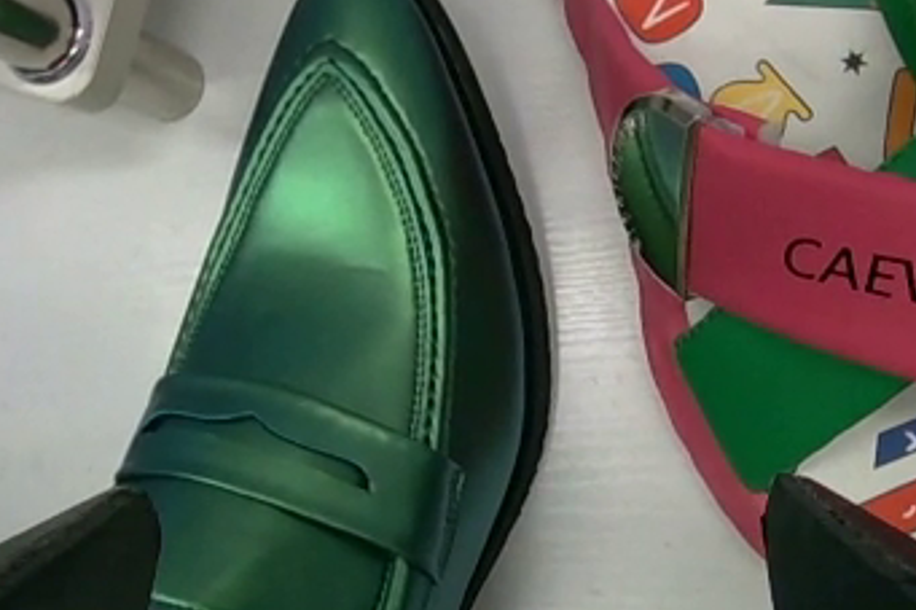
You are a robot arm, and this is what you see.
Which side of the flip-flop at pixel (885,337), right or left from the camera's view, can a gripper come in from sideways with no risk of bumping the glossy dark green loafer at pixel (337,444)? -> right
With only rightward moves allowed in the camera's view, which of the glossy dark green loafer at pixel (337,444) or the flip-flop at pixel (885,337) should be moved to close the gap between them? -> the glossy dark green loafer
